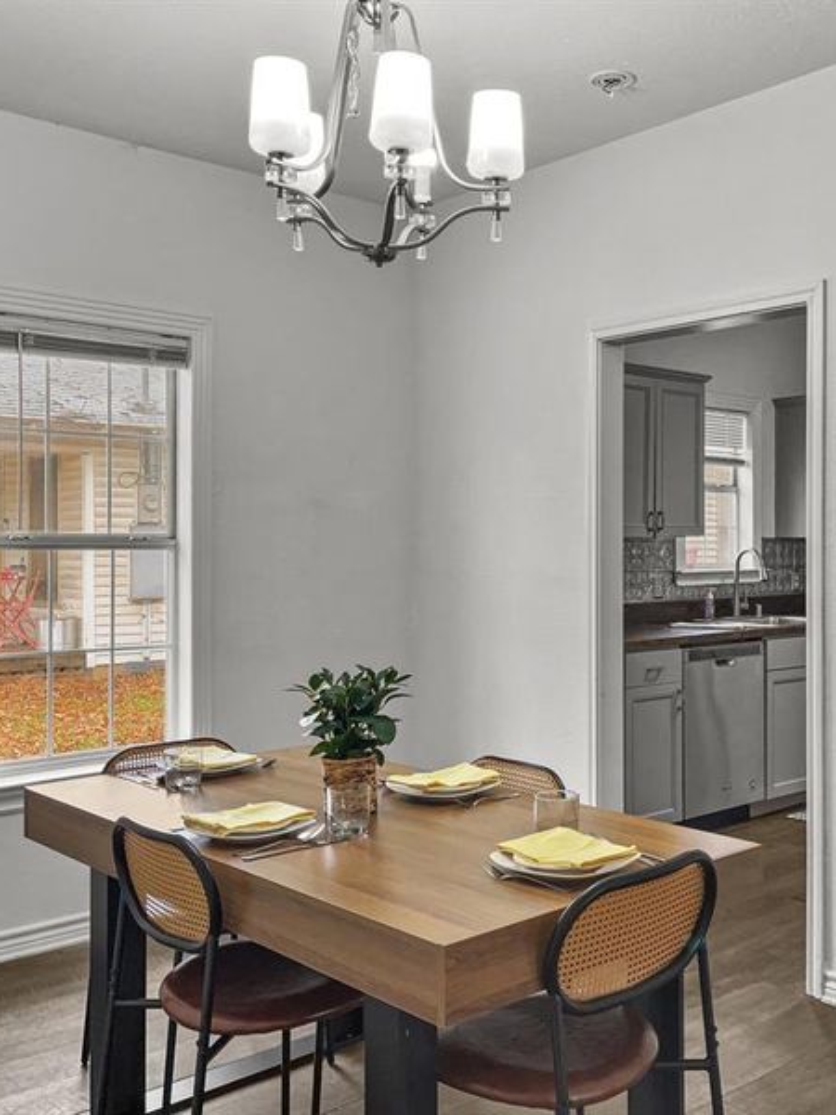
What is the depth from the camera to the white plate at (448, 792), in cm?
276.6
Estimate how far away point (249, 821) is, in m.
2.436
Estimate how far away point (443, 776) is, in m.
2.840
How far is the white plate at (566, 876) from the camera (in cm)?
212.1
